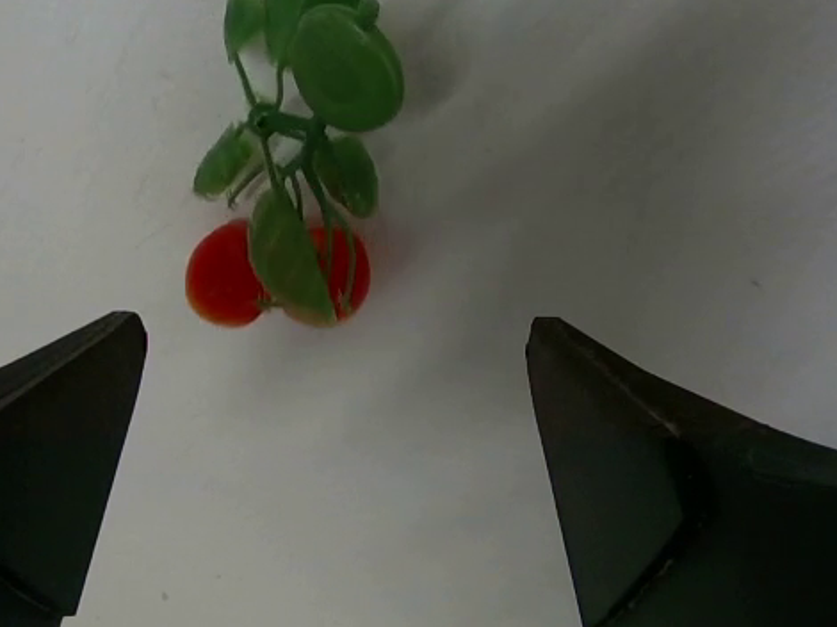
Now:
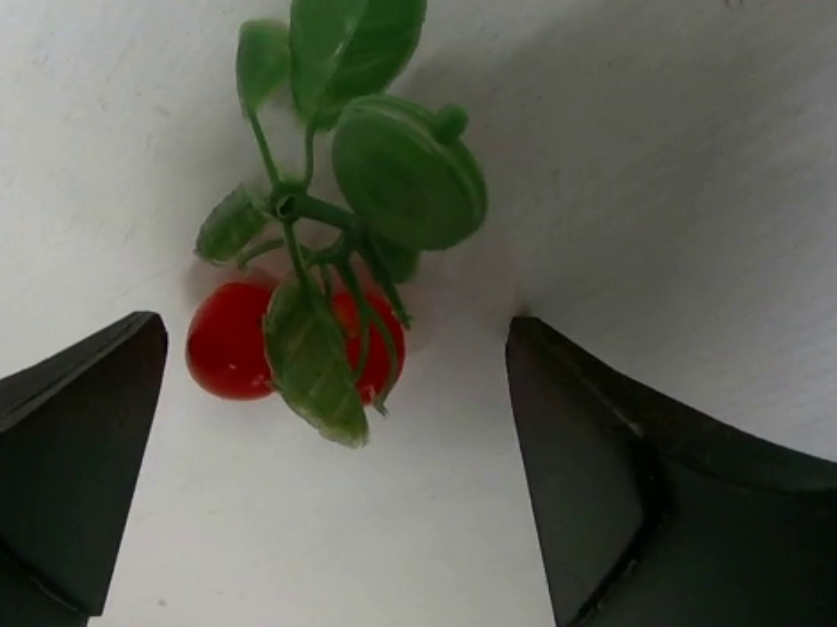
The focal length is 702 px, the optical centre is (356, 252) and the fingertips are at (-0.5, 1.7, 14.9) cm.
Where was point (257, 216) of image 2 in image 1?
[243, 147]
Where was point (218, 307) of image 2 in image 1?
[212, 243]
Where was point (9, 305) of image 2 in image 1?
[33, 271]
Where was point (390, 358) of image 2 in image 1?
[354, 260]
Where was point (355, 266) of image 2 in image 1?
[317, 167]
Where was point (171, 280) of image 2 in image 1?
[172, 232]
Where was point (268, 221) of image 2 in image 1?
[251, 149]
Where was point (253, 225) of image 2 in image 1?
[240, 158]
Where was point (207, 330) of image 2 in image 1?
[203, 263]
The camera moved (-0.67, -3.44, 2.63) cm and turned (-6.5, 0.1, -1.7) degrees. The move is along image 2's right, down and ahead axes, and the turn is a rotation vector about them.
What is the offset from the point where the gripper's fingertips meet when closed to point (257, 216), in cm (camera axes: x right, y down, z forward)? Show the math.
Same point in image 1: (243, 147)
Lens distortion: small
With the camera's turn undone = (243, 147) rotated by (6.5, -0.1, 1.7) degrees = (243, 60)
Shift in y = 60 - 216 = -156 px
Pixels from centre = 60 - 252 = -192 px
Depth = (focal length * move down - pixels from centre * move ahead) / shift = (702 * (-3.44) - (-192) * 2.63) / (-156) = (-2414.88 - (-504.96)) / (-156) = -1909.92 / (-156) = 12.2 cm
Right of the camera = (x - centre x) * depth / focal length = (257 - 356) * 12.2 / 702 = -1.7 cm
Down from the camera = (y - centre y) * depth / focal length = (216 - 252) * 12.2 / 702 = -0.6 cm
Offset = (right, down, depth) - fingertips = (-1.7, -0.6, 12.2) - (-0.5, 1.7, 14.9) = (-1.2, -2.3, -2.7) cm
If I closed now, would that point be between the fingertips? no
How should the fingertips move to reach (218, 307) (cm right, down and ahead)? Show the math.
Same point in image 1: (212, 243)
Lens distortion: small
With the camera's turn undone = (212, 243) rotated by (6.5, -0.1, 1.7) degrees = (211, 159)
Shift in y = 159 - 307 = -148 px
Pixels from centre = 159 - 252 = -93 px
Depth = (focal length * move down - pixels from centre * move ahead) / shift = (702 * (-3.44) - (-93) * 2.63) / (-148) = (-2414.88 - (-244.59)) / (-148) = -2170.29 / (-148) = 14.7 cm
Right of the camera = (x - centre x) * depth / focal length = (218 - 356) * 14.7 / 702 = -2.9 cm
Down from the camera = (y - centre y) * depth / focal length = (307 - 252) * 14.7 / 702 = 1.2 cm
Offset = (right, down, depth) - fingertips = (-2.9, 1.2, 14.7) - (-0.5, 1.7, 14.9) = (-2.4, -0.5, -0.2) cm
If I closed now, would that point be between the fingertips? maybe
